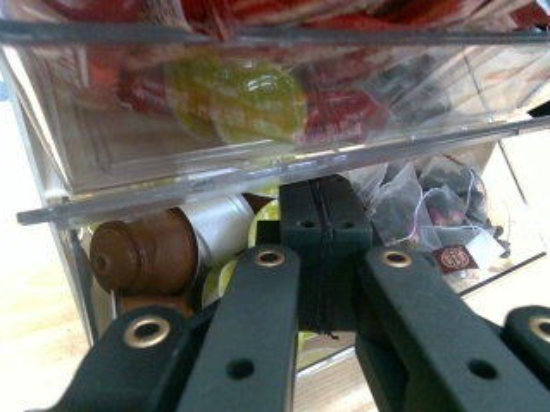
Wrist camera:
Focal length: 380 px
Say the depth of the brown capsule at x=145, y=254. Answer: The depth is 16.7 cm.
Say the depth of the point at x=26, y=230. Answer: The depth is 26.2 cm.
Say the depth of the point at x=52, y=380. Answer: The depth is 20.3 cm.
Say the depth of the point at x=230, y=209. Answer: The depth is 18.4 cm.
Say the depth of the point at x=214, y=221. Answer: The depth is 18.4 cm.
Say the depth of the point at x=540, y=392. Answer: The depth is 4.6 cm.
